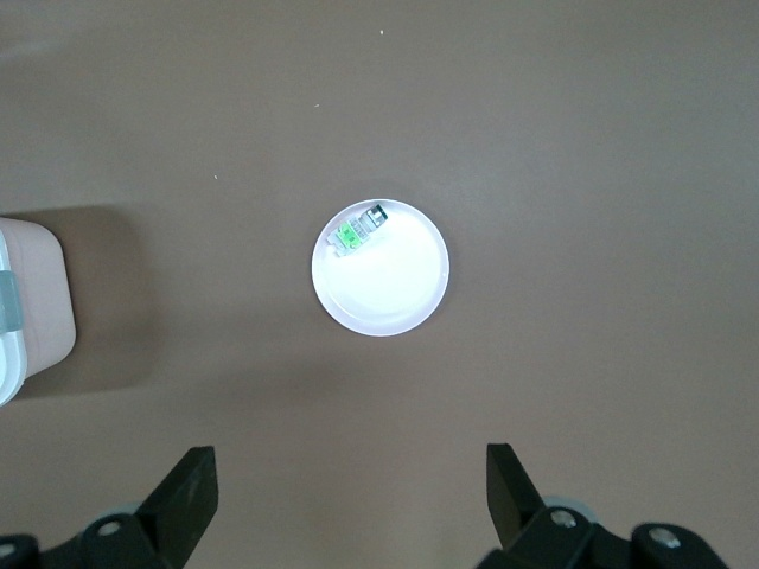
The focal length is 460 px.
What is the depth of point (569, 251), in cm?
63.6
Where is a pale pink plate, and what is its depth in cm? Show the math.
Position in the image: (396, 291)
Endpoints: (311, 267), (448, 267)
Apparent span = 448 - 311 = 137 px
Physical span ≈ 18.7 cm
Depth = focal length * physical span / apparent span = 460 * 18.7 / 137 = 62.8 cm
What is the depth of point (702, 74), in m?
0.616
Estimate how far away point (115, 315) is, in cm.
63.6
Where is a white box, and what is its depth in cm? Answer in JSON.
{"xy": [24, 308], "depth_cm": 51.6}
